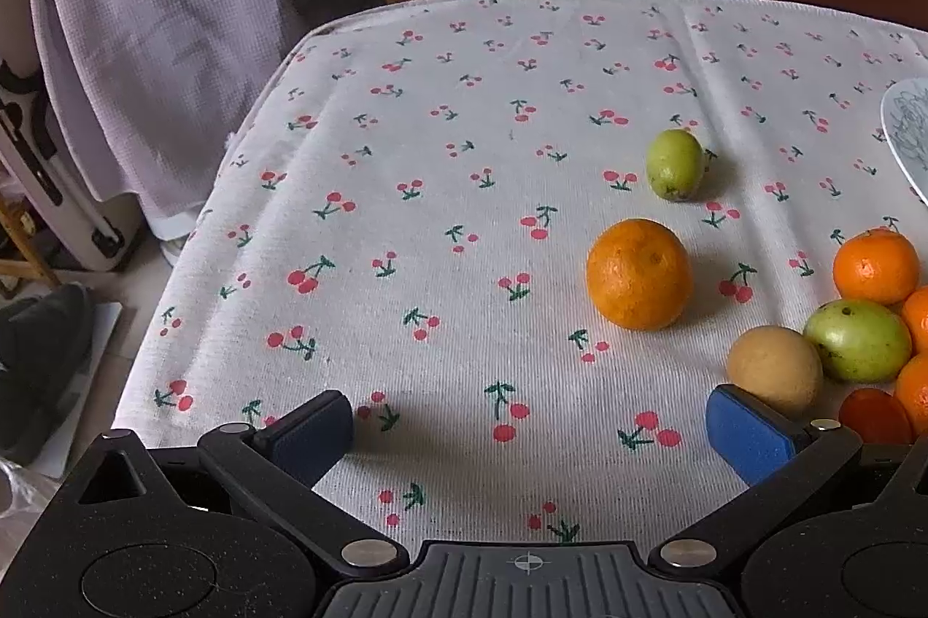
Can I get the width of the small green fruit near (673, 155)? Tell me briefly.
Maybe 23 millimeters.
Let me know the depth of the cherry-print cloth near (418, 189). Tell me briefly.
About 223 millimeters from the camera.
